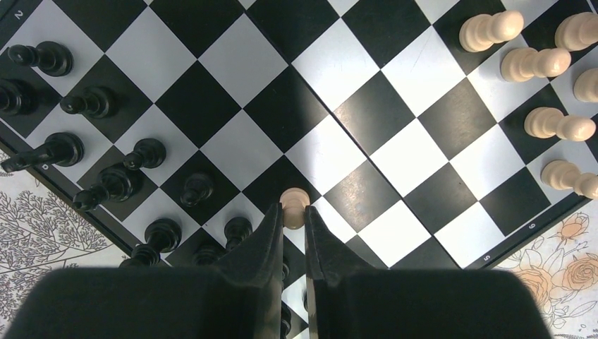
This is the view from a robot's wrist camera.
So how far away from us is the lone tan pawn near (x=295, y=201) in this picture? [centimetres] 15.4
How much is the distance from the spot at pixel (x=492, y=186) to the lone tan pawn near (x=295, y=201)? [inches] 4.5
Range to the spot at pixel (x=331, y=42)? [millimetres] 147
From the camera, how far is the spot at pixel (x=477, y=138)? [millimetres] 163
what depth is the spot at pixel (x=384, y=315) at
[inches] 1.2
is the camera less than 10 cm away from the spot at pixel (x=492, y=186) no
